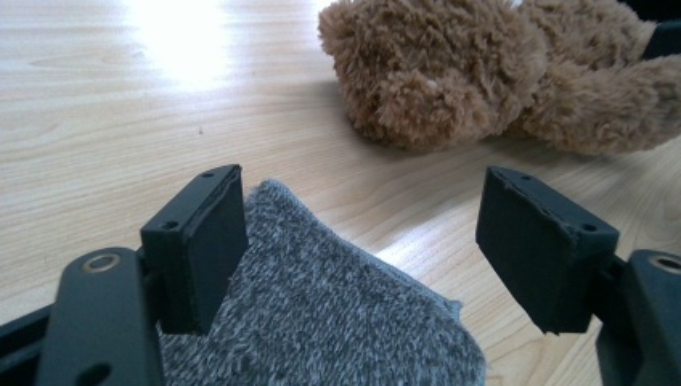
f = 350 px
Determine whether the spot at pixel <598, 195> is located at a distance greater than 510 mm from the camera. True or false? false
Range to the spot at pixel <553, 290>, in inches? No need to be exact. 3 in
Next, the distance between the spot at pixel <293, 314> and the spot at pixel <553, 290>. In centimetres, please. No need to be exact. 11 cm
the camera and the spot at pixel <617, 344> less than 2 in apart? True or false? false
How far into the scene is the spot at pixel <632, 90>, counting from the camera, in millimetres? 240 mm
